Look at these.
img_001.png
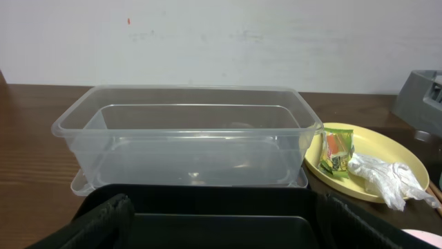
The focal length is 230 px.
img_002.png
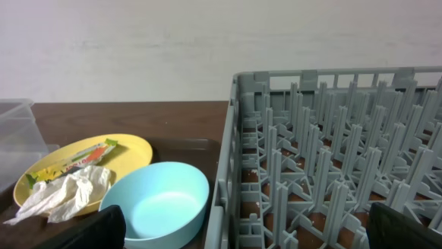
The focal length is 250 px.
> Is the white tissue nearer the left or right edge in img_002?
left
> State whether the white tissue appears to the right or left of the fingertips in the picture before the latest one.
right
